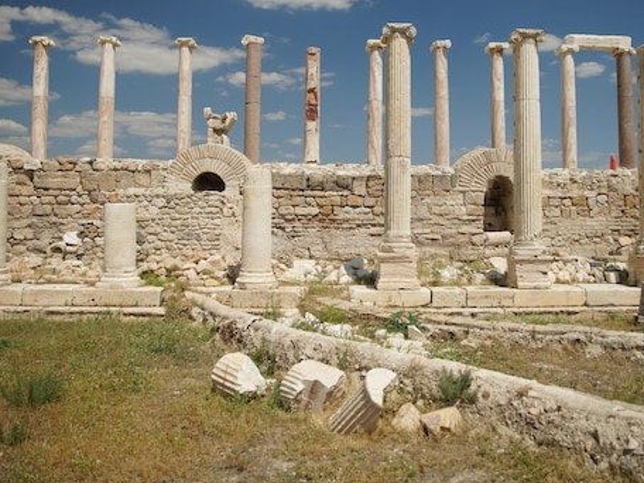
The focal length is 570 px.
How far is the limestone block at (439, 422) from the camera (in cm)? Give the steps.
Opposite edges: (421, 425), (462, 418)
Physical span: about 34.5 cm
Apparent span = sqrt((462 - 421)^2 + (425 - 418)^2) = 42 px
Depth = focal length * physical span / apparent span = 570 * 34.5 / 42 = 468.2 cm
